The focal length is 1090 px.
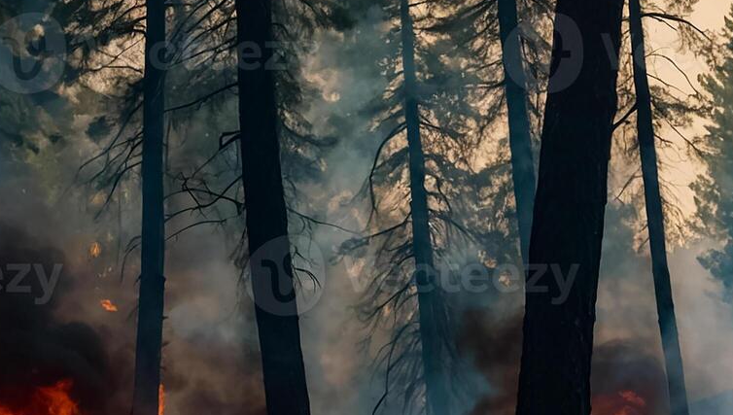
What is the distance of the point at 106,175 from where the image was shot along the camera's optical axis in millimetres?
17908

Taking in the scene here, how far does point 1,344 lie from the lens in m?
17.2

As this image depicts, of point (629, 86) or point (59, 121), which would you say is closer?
point (629, 86)

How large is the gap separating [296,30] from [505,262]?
10.1m

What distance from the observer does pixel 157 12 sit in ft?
57.8

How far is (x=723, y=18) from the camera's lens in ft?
123

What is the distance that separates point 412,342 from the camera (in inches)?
1026

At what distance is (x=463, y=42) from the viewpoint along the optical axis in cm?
2275

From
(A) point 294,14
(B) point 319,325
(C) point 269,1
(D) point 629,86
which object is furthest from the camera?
(B) point 319,325

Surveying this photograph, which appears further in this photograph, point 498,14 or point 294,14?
point 498,14

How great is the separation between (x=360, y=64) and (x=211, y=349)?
26.4ft

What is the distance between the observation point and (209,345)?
26645mm

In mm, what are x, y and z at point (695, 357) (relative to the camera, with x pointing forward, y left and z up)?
(38575, -11098, -5169)

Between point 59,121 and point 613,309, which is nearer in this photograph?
point 59,121

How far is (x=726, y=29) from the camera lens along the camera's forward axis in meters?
37.9

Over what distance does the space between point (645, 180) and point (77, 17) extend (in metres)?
10.7

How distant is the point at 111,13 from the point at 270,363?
8.80m

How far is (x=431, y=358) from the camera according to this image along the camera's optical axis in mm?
23335

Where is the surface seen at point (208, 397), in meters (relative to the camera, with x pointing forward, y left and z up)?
(25.24, 3.72, -4.50)

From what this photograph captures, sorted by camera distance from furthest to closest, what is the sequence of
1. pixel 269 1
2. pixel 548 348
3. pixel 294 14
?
pixel 294 14
pixel 269 1
pixel 548 348

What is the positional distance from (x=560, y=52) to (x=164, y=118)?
12568 millimetres

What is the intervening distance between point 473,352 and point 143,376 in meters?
10.9

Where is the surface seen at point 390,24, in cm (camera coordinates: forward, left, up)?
(2718, -51, 439)
